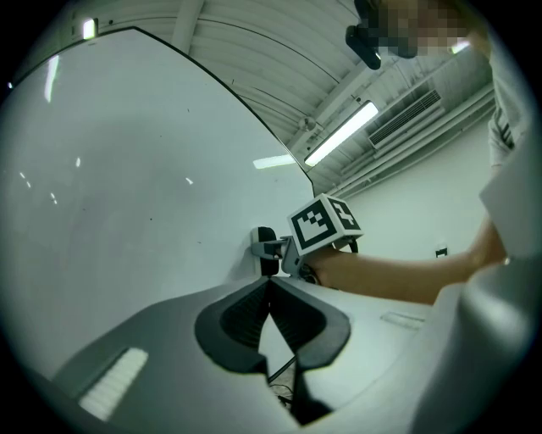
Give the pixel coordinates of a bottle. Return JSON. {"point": null}
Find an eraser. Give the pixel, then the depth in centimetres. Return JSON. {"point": [268, 266], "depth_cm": 27.0}
